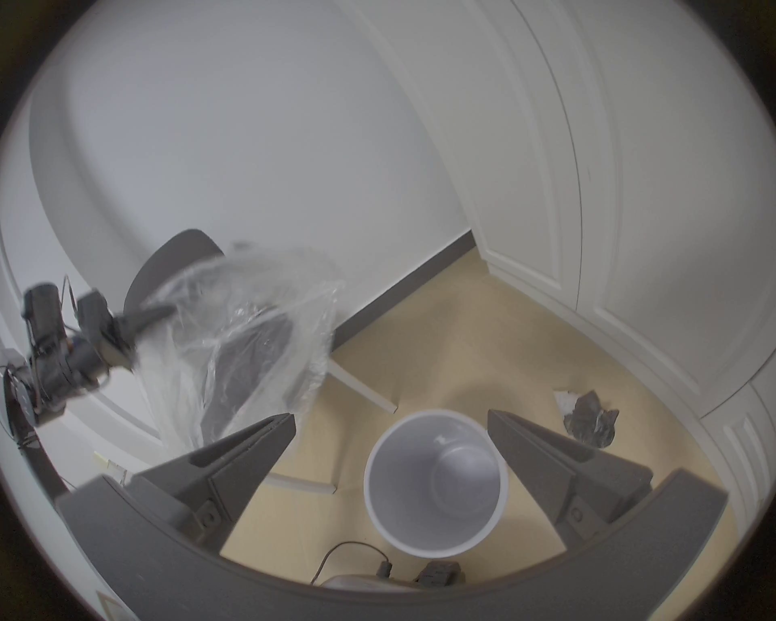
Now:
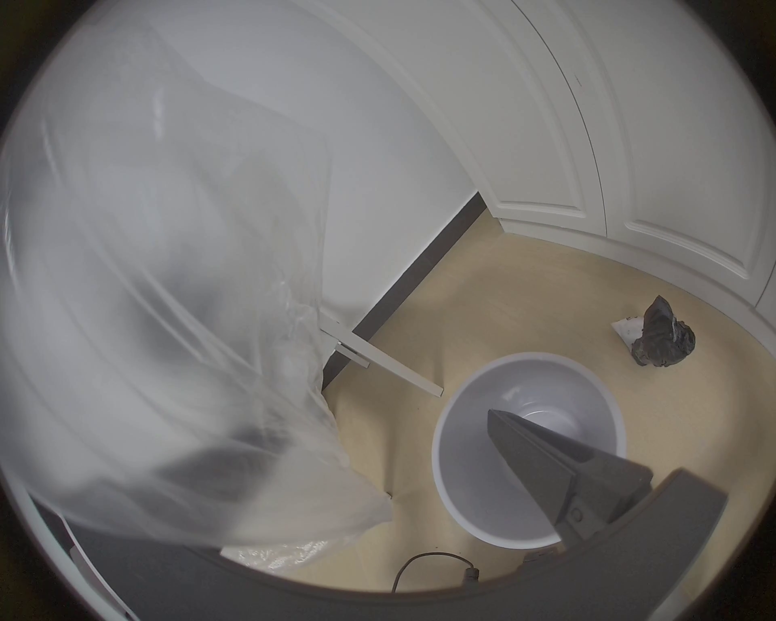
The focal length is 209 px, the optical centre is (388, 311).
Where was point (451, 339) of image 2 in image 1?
[415, 363]
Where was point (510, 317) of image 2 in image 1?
[470, 358]
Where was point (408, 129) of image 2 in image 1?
[422, 154]
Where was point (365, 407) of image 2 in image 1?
[328, 405]
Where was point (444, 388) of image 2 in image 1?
[398, 407]
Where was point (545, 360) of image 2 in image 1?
[466, 422]
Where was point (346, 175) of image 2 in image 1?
[351, 189]
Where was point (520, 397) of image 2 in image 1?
[447, 440]
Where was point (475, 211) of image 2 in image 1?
[465, 246]
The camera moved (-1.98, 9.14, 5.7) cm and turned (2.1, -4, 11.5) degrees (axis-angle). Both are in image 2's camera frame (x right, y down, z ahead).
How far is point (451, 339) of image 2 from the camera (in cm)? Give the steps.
Same point in image 1: (415, 363)
Lens distortion: small
Without the rotation = (415, 363) rotated by (-2.1, 4, -11.5) degrees = (441, 364)
Parallax in y = 364 − 339 = 25 px
Pixels from centre = 364 − 311 = 53 px
Depth = (focal length × move down − pixels from centre × move ahead) ÷ parallax = (209 × 9.14 − 53 × 5.7) ÷ 25 = (1910.26 − 302.1) ÷ 25 = 1608.16 ÷ 25 = 64.3 cm
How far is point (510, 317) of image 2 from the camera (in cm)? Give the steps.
Same point in image 1: (470, 358)
Lens distortion: too large to triangulate
Depth by eye ≈ 52.4 cm
